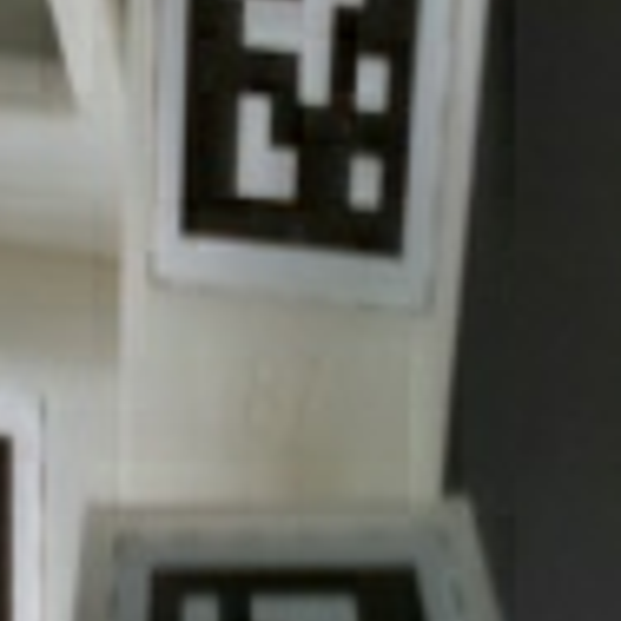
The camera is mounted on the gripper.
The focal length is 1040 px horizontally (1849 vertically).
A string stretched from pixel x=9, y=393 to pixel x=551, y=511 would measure 14.6 centimeters.
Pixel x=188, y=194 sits 9.4 centimeters from the camera.
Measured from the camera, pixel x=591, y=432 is 21.6 centimeters away.
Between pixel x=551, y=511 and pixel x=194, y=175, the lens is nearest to pixel x=194, y=175.
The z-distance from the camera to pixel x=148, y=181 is 9.3 centimeters.
